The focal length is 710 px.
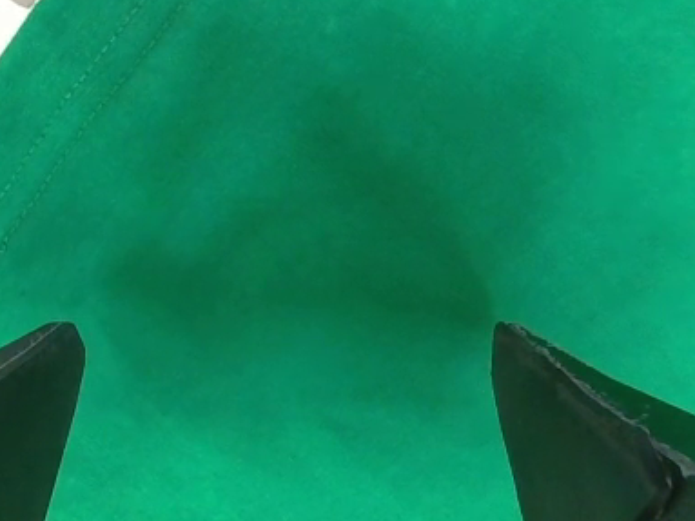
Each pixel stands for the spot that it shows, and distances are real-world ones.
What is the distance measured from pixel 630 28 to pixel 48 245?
129 mm

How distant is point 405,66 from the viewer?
0.137m

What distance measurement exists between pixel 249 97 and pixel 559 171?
0.065 metres

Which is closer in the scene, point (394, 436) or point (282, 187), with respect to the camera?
point (282, 187)

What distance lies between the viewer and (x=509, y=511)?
0.181m

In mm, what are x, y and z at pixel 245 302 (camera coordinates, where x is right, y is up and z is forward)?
(-23, -9, 159)

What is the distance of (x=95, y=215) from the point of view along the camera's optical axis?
0.151m

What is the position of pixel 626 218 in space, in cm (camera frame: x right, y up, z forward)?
(5.8, 0.9, 14.9)

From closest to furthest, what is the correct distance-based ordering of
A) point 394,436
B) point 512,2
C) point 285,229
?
point 512,2, point 285,229, point 394,436

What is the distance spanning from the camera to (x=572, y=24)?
0.436 ft

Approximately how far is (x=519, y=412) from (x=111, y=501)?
0.366 ft

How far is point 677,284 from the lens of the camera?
0.155m

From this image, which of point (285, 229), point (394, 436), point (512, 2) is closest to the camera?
point (512, 2)

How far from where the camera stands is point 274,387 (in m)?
0.168

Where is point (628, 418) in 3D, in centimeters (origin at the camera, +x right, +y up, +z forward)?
(3.7, -2.0, 9.4)

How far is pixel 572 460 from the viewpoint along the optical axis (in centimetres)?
10.6

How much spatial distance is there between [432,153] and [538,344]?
43 millimetres

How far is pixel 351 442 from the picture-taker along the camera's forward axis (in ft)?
0.570

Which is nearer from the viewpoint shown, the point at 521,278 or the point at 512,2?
the point at 512,2

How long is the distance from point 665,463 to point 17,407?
0.096 metres

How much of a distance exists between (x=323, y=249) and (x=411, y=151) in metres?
0.028

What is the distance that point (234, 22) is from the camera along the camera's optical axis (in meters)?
0.134

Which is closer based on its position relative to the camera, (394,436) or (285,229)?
(285,229)
